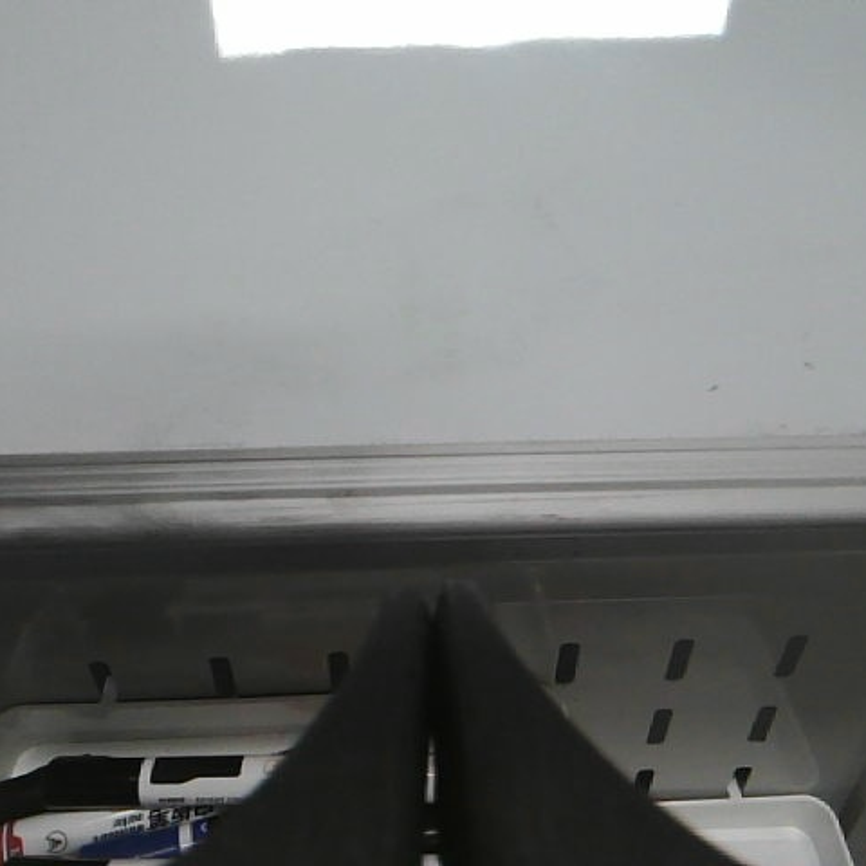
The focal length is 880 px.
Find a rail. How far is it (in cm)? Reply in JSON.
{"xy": [430, 484], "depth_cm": 19.6}
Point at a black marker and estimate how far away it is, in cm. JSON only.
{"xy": [139, 782], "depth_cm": 29.2}
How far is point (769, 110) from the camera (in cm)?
21.0
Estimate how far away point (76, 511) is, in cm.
19.0
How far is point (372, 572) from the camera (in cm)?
20.7
